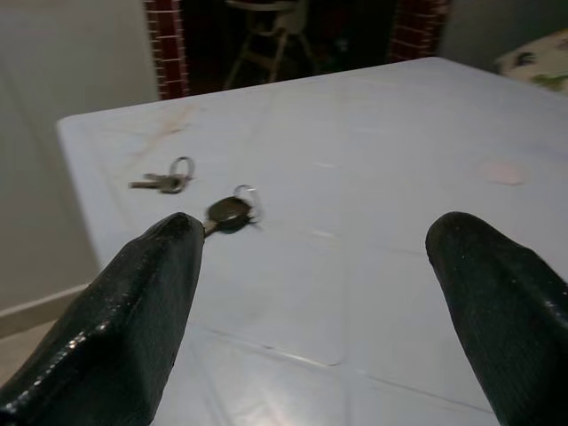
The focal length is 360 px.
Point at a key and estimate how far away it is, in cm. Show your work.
Location: (229, 215)
Edge pixels: (223, 198), (238, 230)
Size in the image = sqrt((238 - 223)**2 + (230 - 198)**2) = 35 px
Physical size ~ 3.0 cm
Distance from the camera = focal length * physical size / size in the image = 360 * 3.0 / 35 = 30.9 cm
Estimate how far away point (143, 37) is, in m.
0.818
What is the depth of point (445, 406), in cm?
17.9
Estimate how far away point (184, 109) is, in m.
0.496
